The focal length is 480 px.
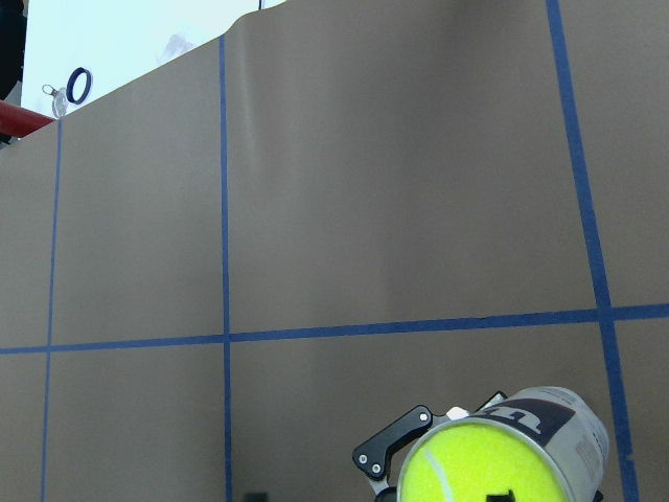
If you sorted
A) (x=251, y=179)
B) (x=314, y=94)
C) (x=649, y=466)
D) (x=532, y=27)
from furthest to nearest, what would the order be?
(x=251, y=179), (x=314, y=94), (x=532, y=27), (x=649, y=466)

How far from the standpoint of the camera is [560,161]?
1.311 ft

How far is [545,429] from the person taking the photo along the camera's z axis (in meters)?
0.22

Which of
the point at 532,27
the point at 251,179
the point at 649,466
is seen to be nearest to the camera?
the point at 649,466

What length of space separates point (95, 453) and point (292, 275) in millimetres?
425

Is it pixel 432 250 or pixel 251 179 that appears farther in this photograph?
pixel 251 179

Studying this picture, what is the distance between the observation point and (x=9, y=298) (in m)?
0.88

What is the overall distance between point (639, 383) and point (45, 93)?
1.25 m

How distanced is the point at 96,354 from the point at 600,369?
66.0cm

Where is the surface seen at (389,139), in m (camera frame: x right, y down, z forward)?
(0.055, -0.111, 0.490)

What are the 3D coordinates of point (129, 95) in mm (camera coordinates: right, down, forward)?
(-320, -239, 750)

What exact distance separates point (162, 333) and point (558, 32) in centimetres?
56.4

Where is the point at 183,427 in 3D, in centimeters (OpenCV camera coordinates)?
(-18.8, 22.2, 60.0)

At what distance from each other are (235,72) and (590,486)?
1.905 feet

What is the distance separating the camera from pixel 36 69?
1150 millimetres

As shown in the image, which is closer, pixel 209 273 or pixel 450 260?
pixel 450 260

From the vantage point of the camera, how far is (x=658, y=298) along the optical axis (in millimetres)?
352

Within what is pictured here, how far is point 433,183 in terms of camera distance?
0.46 m

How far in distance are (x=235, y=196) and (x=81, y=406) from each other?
1.365 ft

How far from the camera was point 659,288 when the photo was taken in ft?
1.16

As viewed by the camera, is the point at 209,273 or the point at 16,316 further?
the point at 16,316

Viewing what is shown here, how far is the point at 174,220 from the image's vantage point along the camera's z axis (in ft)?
2.16

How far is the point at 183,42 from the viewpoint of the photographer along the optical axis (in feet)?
2.80
